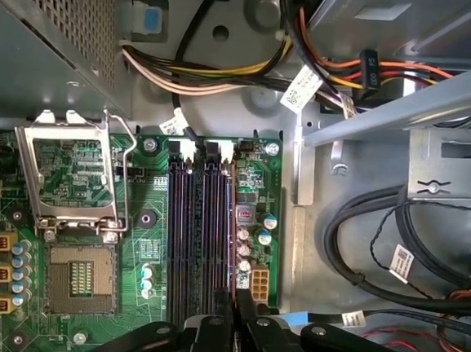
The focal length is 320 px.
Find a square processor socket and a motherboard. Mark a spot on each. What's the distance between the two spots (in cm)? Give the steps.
Square processor socket: pixel (82, 270), depth: about 19.0 cm
Motherboard: pixel (38, 297), depth: about 19.1 cm
Difference in the image plane: about 3.1 cm
Depth difference = 19.1 - 19.0 = 0.1 cm
Total distance = sqrt(difference in the image plane^2 + depth difference^2) = sqrt(3.1^2 + 0.1^2) = 3.1 cm
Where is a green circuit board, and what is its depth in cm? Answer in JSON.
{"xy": [31, 338], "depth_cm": 19.2}
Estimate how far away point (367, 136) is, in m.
0.181
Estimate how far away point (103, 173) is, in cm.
18.8
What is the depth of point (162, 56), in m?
0.196
